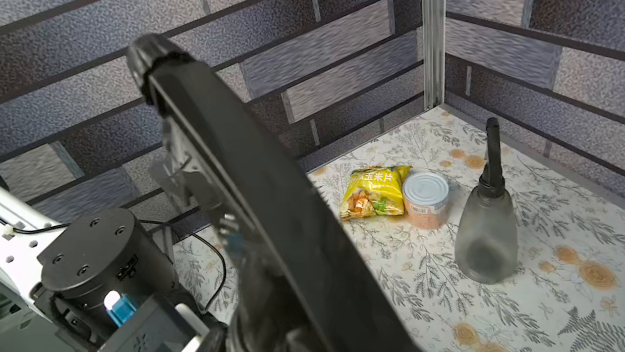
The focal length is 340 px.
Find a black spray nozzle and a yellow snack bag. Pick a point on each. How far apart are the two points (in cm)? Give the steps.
Black spray nozzle: at (491, 180), depth ≈ 42.9 cm
Yellow snack bag: at (373, 195), depth ≈ 62.9 cm
Difference across the image ≈ 11.0 cm
Depth difference = 62.9 - 42.9 = 20.0 cm
Total distance = sqrt(difference across the image^2 + depth difference^2) = sqrt(11.0^2 + 20.0^2) = 22.8 cm
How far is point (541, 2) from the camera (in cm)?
57.4
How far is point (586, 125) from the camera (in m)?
0.589
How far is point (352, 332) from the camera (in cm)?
5.7
